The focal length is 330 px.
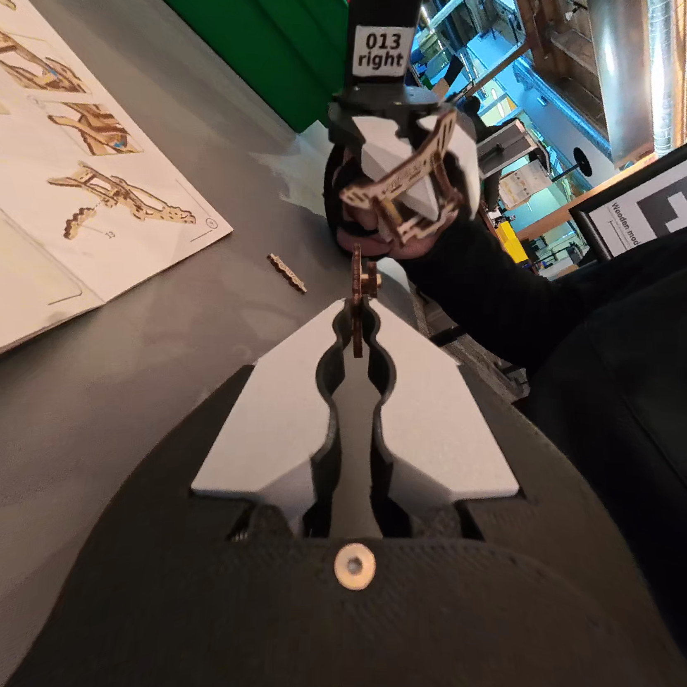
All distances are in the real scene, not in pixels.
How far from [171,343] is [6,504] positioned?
0.066 metres

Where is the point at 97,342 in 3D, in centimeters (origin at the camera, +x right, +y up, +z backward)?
(-8.3, 0.1, -11.7)

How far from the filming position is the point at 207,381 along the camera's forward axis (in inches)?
5.62

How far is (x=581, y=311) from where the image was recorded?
0.351m

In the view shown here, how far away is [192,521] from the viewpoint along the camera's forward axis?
0.199ft

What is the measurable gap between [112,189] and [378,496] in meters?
0.198

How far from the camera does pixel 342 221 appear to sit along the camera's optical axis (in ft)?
0.846

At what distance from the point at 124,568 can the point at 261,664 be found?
0.092 ft

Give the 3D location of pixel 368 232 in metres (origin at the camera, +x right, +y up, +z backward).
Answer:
(0.020, 0.086, -0.250)

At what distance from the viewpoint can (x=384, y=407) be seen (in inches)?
3.19

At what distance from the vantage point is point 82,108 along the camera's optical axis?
15.0 centimetres

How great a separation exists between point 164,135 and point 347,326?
0.526 feet

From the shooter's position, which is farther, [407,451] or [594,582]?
[407,451]

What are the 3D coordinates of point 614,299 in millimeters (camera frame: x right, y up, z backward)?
(277, 46, -324)

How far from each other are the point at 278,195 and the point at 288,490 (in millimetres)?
238

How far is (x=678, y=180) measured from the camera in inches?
20.81

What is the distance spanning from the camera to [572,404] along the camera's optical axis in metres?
0.266

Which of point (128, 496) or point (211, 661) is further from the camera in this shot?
point (128, 496)

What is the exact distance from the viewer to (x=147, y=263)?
0.142 metres

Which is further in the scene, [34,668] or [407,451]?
[407,451]

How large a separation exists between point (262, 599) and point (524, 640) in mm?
35
